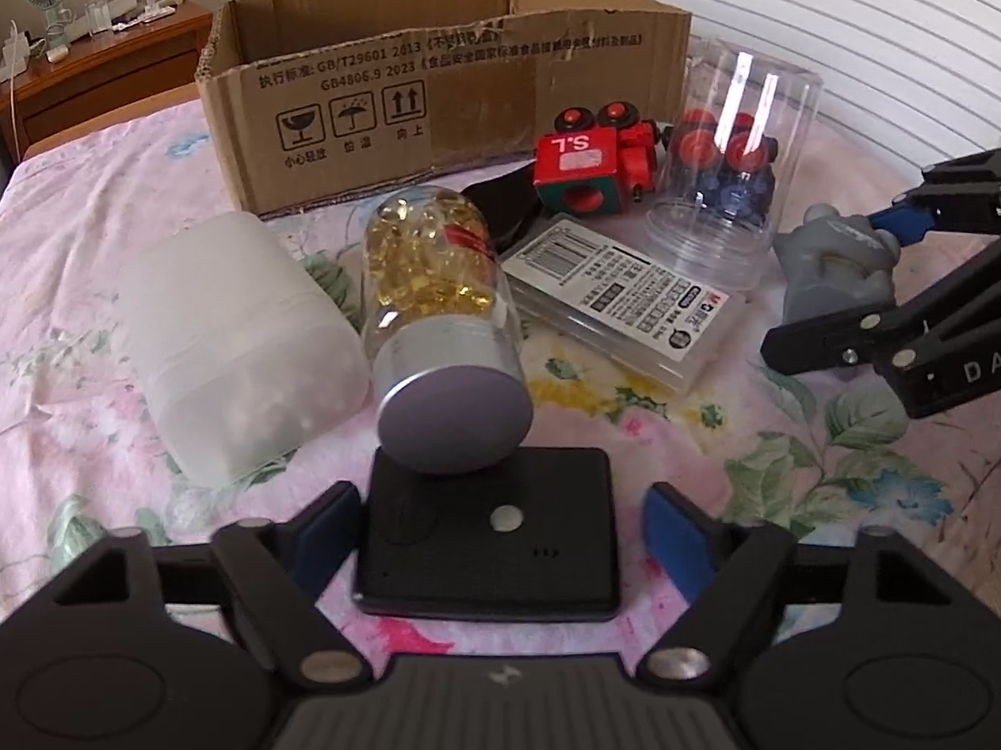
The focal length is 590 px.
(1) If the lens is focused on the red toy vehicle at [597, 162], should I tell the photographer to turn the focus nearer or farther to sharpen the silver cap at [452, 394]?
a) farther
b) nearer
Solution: b
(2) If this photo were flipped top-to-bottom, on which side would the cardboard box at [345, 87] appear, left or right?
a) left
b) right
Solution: a
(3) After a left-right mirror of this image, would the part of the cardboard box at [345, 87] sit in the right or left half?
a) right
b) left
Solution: a
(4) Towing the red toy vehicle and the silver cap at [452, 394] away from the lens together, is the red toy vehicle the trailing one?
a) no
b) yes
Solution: a
